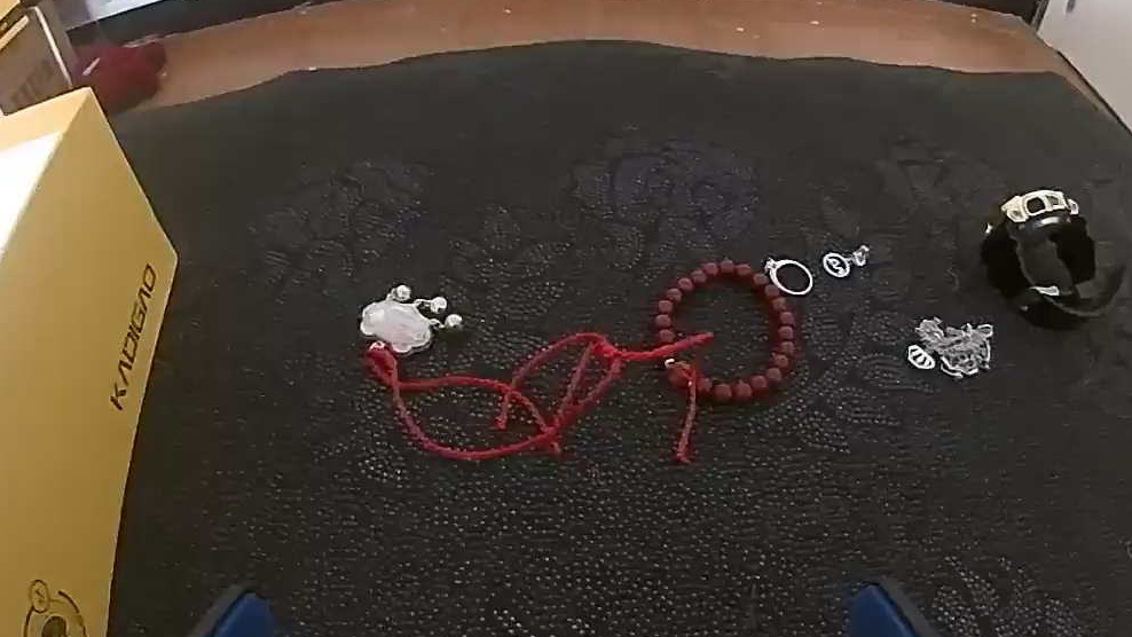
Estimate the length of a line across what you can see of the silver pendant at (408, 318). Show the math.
Real span ≈ 3.4 cm
Edges: (372, 339), (444, 298)
Span in pixels = √((444 − 372)² + (339 − 298)²) = 83 px
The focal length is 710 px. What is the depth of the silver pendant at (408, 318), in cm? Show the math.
Depth = focal length × real span ÷ span in pixels = 710 × 3.4 ÷ 83 = 29.1 cm
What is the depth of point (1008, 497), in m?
0.237
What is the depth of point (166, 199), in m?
0.342
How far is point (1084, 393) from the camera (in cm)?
26.2
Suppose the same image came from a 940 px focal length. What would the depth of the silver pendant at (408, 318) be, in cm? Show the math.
Depth = focal length × real span ÷ span in pixels = 940 × 3.4 ÷ 83 = 38.5 cm
